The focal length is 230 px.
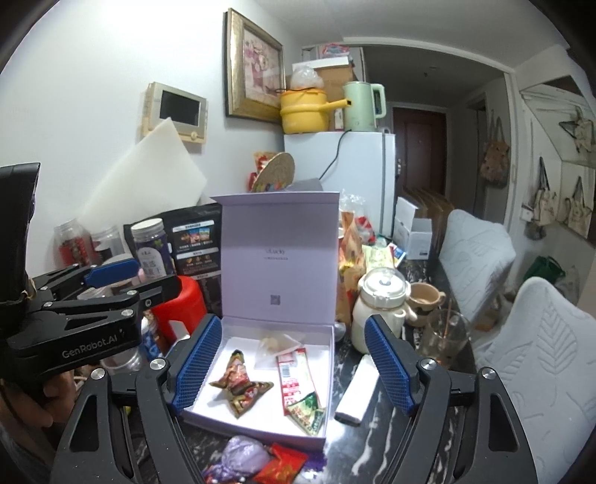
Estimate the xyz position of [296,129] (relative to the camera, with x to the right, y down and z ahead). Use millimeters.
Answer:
(13, -558, 915)

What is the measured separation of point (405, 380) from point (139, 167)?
58.7cm

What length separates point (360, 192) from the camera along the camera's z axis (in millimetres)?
964

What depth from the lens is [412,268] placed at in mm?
687

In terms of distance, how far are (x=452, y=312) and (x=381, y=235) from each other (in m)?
0.554

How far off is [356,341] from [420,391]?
0.360m

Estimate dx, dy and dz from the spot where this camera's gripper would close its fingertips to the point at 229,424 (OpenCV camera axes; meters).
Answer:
(-0.084, 0.185, 0.101)

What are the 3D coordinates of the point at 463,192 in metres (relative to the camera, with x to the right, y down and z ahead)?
(2.428, -0.880, 2.536)

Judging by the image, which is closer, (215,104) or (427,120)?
(215,104)

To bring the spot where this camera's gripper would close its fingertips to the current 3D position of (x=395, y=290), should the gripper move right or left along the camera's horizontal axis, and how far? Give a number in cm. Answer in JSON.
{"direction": "right", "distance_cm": 16.2}

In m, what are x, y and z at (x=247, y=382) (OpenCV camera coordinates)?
(-0.069, 0.193, 0.303)

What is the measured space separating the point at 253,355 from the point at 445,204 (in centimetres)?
115.4

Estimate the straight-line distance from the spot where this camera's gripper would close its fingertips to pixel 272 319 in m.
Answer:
0.308

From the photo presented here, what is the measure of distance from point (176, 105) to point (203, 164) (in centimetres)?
22.2

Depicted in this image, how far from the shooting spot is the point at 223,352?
1.359 feet

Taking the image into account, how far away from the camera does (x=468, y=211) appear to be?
242.6 centimetres

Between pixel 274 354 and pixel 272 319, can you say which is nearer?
pixel 274 354

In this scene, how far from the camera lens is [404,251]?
0.759 m

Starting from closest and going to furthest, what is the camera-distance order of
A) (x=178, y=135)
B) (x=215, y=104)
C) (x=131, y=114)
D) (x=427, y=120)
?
(x=131, y=114)
(x=178, y=135)
(x=215, y=104)
(x=427, y=120)

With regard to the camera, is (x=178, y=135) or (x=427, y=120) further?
(x=427, y=120)

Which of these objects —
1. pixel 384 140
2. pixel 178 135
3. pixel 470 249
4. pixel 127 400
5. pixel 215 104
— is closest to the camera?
pixel 127 400

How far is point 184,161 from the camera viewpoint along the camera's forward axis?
546 mm

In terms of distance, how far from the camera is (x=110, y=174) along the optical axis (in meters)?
0.358

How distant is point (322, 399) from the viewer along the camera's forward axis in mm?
312

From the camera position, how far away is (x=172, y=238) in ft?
1.342

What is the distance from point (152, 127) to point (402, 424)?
0.783 m

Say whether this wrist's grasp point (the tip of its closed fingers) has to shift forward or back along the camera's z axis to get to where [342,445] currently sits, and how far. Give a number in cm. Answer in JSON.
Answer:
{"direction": "forward", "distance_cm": 10.7}
